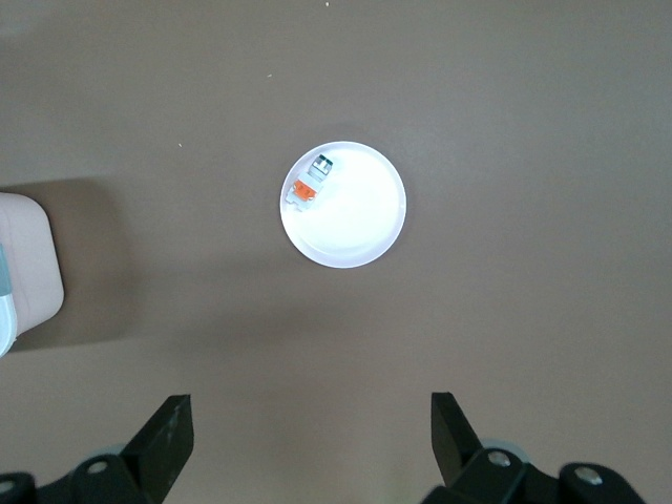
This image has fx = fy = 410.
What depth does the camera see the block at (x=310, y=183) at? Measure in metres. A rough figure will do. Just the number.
0.58
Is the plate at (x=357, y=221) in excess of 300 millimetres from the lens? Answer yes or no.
yes
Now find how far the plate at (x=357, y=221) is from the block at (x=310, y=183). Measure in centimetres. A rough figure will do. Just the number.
9
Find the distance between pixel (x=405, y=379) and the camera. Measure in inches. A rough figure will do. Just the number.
25
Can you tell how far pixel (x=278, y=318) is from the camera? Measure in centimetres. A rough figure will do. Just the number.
64
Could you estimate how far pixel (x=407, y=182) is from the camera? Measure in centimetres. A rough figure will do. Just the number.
60
